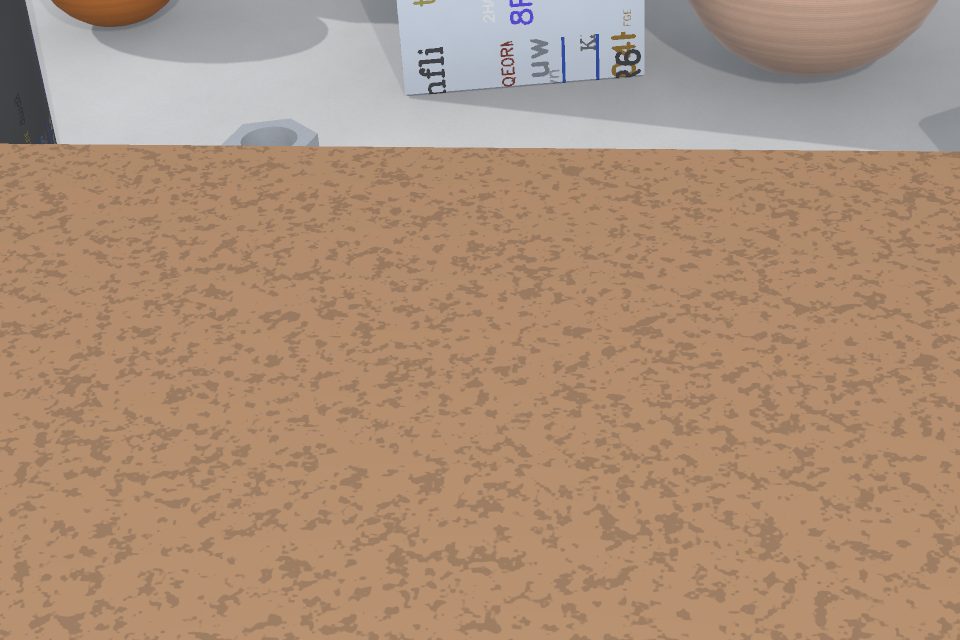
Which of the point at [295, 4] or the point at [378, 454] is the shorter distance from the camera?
The point at [378, 454]
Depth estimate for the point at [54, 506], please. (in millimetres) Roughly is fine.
Approximately 159 millimetres
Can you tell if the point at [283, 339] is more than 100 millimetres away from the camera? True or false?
True
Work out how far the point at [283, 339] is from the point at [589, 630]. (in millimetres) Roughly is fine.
Approximately 56 millimetres
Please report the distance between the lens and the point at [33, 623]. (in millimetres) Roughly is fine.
Approximately 146 millimetres
